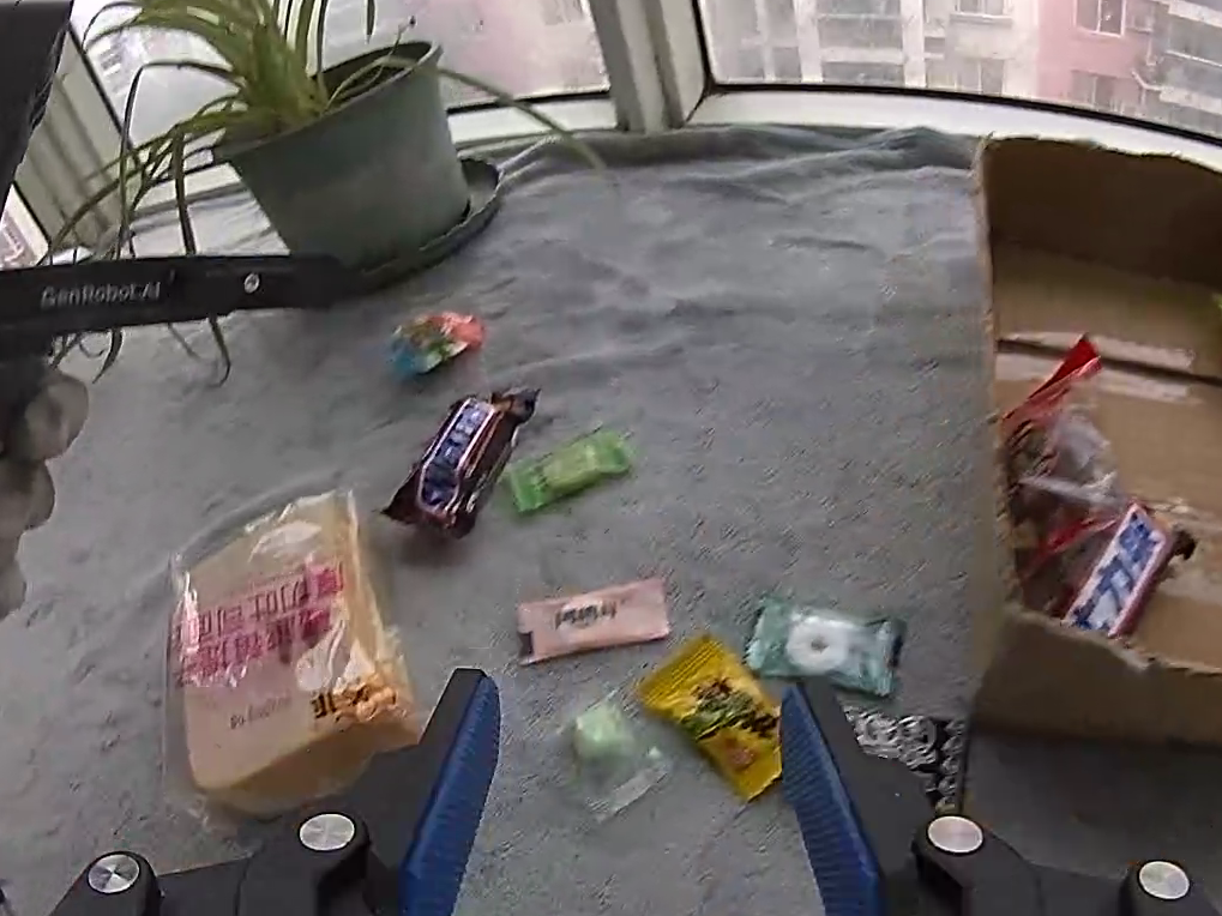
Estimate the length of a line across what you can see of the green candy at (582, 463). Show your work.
Real size ~ 5.0 cm
Opposite edges: (509, 494), (628, 444)
Apparent size = sqrt((628 - 509)**2 + (494 - 444)**2) = 129 px
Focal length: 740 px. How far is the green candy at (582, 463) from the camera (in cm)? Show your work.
Depth = focal length * real size / apparent size = 740 * 5.0 / 129 = 28.7 cm
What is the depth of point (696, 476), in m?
0.273
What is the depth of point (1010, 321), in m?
0.283
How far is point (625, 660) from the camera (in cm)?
23.1
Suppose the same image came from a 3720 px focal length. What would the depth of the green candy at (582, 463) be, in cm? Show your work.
Depth = focal length * real size / apparent size = 3720 * 5.0 / 129 = 144.2 cm
